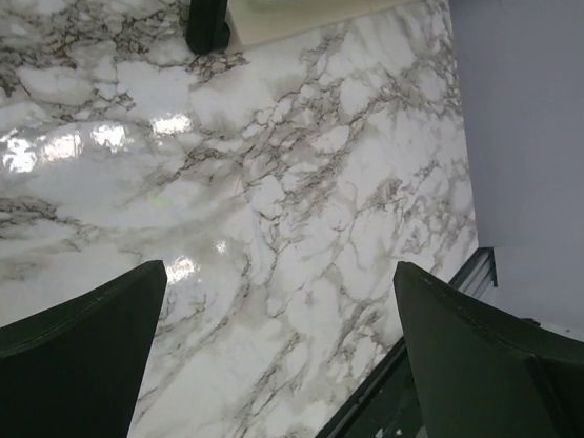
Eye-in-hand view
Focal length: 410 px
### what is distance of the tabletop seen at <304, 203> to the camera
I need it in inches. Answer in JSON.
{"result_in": 16.5}

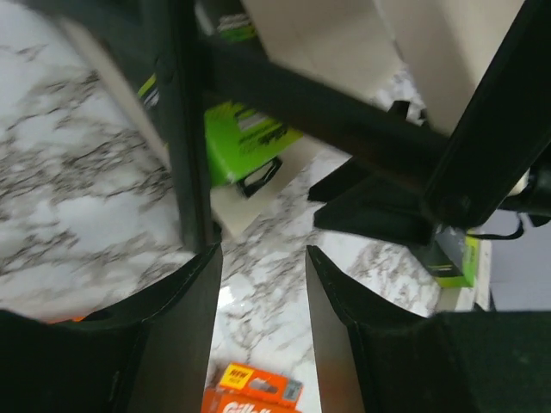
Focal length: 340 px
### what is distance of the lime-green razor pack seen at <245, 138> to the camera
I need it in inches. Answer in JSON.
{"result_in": 9.3}

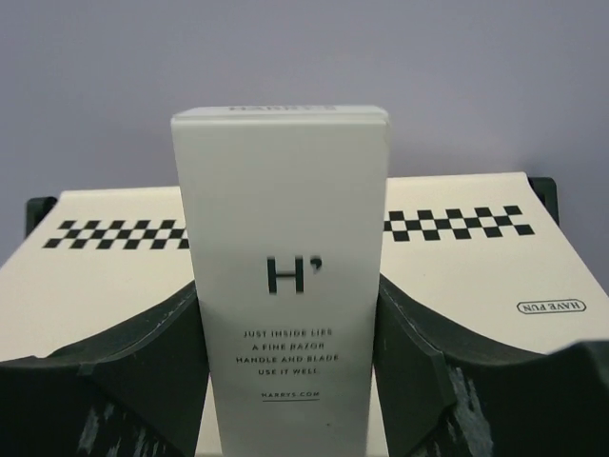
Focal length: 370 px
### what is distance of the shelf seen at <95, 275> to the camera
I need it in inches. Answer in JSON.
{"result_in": 11.6}

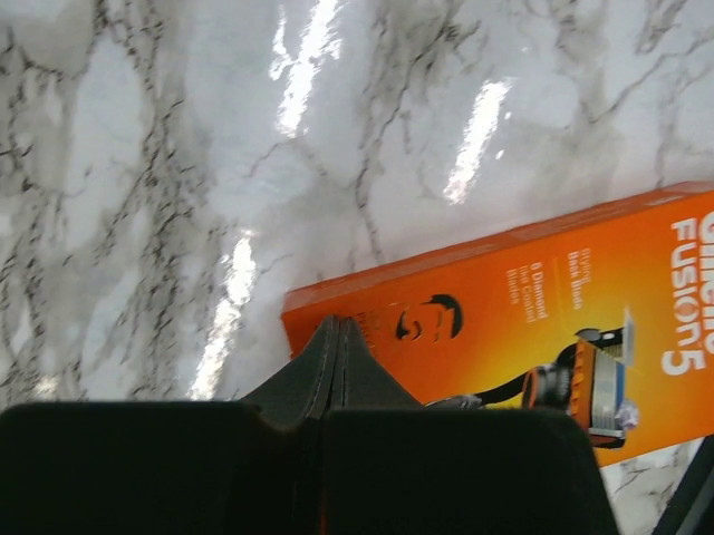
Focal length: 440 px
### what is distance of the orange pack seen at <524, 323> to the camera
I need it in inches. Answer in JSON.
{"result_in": 6.3}

